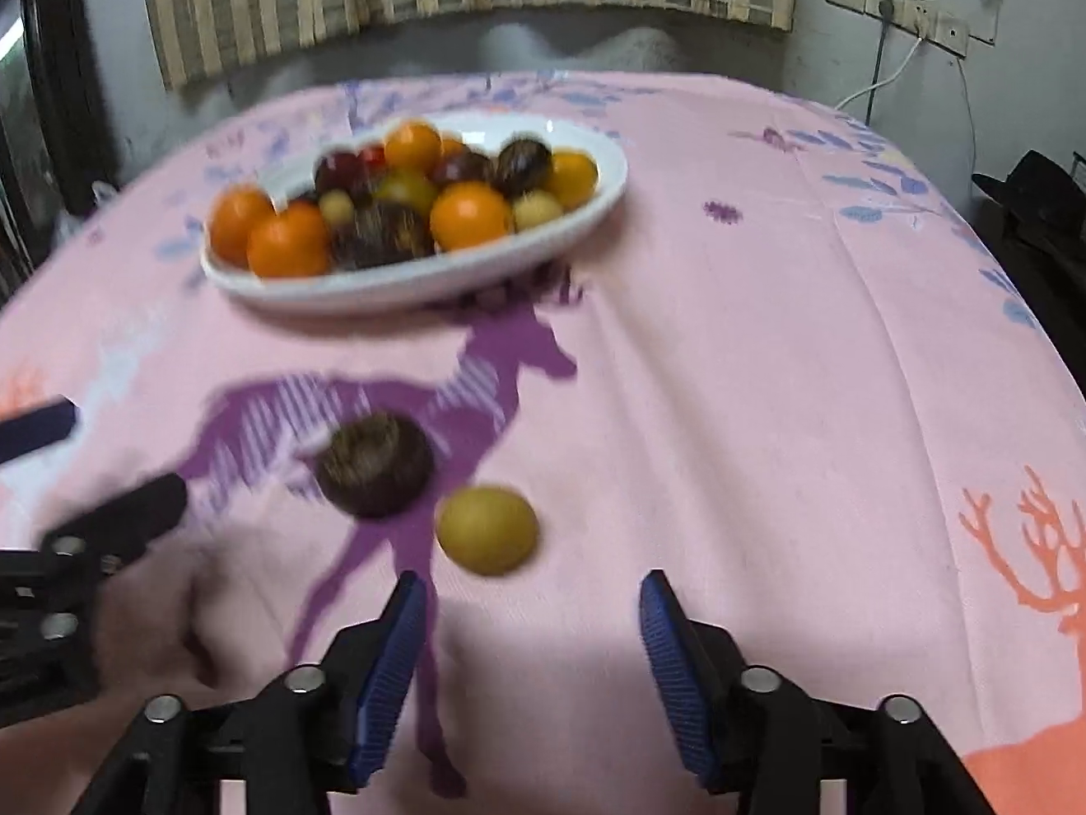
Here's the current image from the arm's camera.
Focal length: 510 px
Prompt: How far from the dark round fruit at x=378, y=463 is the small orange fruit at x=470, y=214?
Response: approximately 12.7 centimetres

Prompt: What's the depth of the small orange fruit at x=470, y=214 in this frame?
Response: approximately 20.8 centimetres

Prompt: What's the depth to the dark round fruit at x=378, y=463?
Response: approximately 14.8 centimetres

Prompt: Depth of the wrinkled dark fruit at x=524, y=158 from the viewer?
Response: approximately 21.5 centimetres

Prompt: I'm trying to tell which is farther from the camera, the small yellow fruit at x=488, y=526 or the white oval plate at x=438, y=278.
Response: the white oval plate

